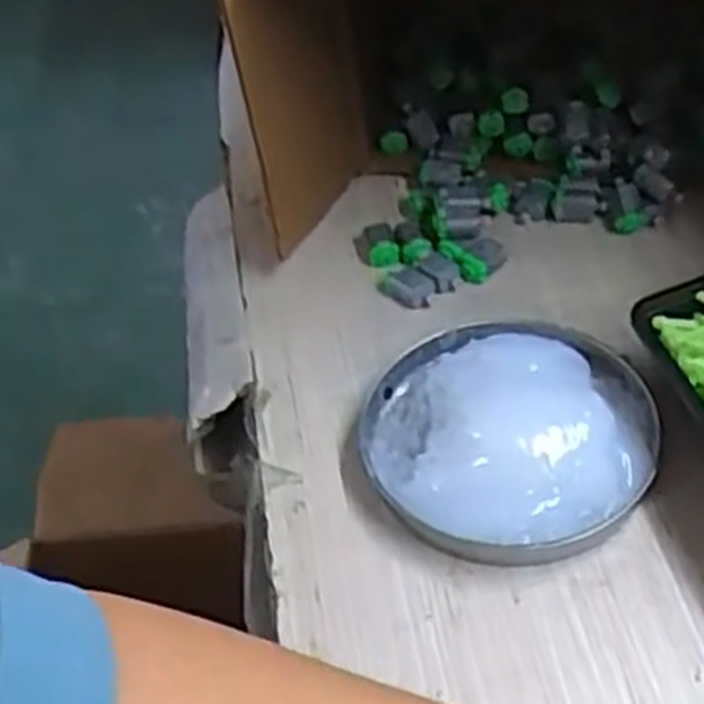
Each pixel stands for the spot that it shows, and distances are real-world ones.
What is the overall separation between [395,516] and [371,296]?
17.0 centimetres

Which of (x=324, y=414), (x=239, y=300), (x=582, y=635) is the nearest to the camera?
(x=582, y=635)

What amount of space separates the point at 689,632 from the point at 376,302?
267mm

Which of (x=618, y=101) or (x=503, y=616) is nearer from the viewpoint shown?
(x=503, y=616)

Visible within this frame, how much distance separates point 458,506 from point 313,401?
0.123m

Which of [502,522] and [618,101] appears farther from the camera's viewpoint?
[618,101]

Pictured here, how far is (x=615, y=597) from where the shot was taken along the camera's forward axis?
0.460 m

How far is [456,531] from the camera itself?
0.478 m

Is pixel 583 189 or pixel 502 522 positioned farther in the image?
pixel 583 189

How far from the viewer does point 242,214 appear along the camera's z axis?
2.218 feet

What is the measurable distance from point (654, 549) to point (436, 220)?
0.241 meters

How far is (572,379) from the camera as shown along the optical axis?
525mm

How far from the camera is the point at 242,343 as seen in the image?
1.991 ft

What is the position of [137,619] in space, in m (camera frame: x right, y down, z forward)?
(-0.049, 0.061, 0.239)

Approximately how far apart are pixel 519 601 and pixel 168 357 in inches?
47.87

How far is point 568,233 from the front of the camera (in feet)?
2.102

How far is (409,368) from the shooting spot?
1.825 feet

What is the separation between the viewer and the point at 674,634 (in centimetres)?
44.3

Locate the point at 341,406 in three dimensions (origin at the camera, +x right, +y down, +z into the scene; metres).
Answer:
(-0.005, 0.029, 0.562)

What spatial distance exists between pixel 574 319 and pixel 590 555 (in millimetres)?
173

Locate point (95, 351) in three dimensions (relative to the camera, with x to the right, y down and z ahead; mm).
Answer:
(-423, -2, 1715)

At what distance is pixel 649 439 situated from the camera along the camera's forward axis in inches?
19.84

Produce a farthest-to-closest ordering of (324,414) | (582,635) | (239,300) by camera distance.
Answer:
(239,300)
(324,414)
(582,635)
